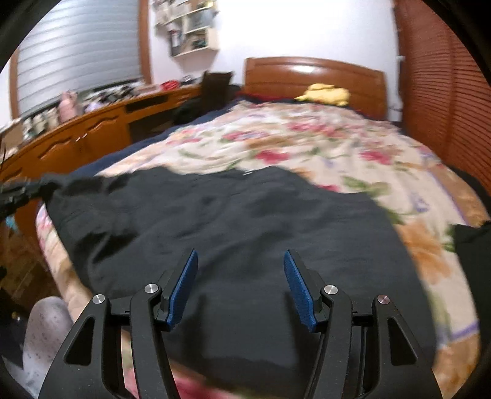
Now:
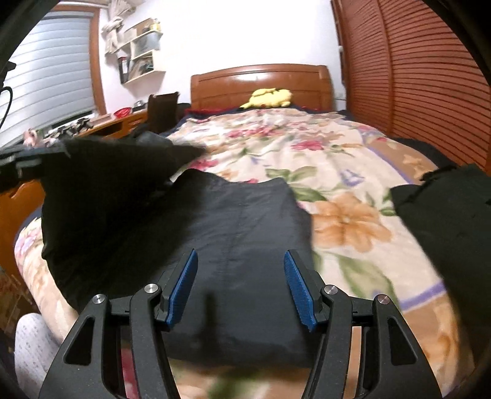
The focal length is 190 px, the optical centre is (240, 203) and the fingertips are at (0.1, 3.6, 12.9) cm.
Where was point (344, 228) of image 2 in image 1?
[420, 258]
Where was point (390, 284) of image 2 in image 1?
[447, 318]
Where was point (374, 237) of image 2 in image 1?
[439, 271]
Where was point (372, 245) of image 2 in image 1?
[438, 279]
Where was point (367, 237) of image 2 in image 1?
[435, 270]
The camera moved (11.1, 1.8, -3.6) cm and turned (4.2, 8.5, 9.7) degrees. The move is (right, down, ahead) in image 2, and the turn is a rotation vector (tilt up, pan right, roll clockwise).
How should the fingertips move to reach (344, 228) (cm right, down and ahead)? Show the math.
Same point in image 1: (420, 258)
Lens distortion: too large to triangulate
Depth by eye ≈ 26.6 cm
Right of the camera ≈ 16.5 cm
Down from the camera ≈ 3.9 cm
From the fingertips = (right, down, depth) - fingertips = (16.5, 3.9, 26.6) - (0.1, 3.6, 12.9) = (16.4, 0.3, 13.7) cm
Between the fingers? no
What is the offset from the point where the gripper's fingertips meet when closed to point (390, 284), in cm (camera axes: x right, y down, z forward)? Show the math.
Same point in image 1: (447, 318)
Lens distortion: too large to triangulate
Depth by eye ≈ 15.9 cm
Right of the camera ≈ 18.2 cm
Down from the camera ≈ 9.8 cm
From the fingertips = (right, down, depth) - fingertips = (18.2, 9.8, 15.9) - (0.1, 3.6, 12.9) = (18.1, 6.2, 3.0) cm
Between the fingers? no
